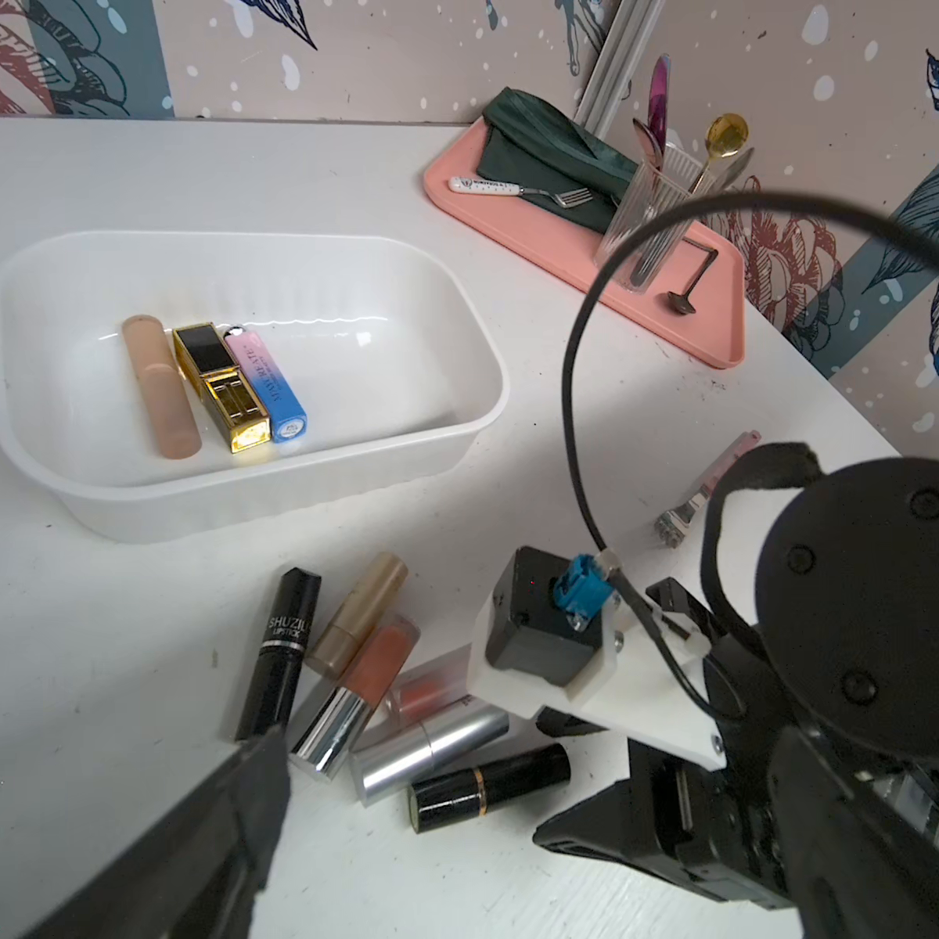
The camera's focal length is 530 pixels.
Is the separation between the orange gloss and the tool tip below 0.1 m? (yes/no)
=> no
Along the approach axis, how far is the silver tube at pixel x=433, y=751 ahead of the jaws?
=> 0.10 m
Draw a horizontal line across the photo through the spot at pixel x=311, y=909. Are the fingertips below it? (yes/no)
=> no
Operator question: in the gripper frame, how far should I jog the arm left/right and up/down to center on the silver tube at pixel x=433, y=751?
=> left: 0.05 m; down: 0.14 m
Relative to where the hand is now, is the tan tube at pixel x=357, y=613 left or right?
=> left
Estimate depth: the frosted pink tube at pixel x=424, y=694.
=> 0.27 m
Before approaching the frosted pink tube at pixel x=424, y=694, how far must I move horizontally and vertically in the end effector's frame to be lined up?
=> left: 0.05 m; down: 0.13 m
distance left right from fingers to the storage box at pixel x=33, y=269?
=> left: 0.25 m
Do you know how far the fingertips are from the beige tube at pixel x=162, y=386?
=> 0.30 m
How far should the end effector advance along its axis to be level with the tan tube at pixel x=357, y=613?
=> 0.15 m
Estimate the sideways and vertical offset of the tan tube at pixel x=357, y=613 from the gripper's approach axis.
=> left: 0.09 m; down: 0.10 m
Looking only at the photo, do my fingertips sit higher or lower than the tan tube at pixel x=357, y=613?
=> lower
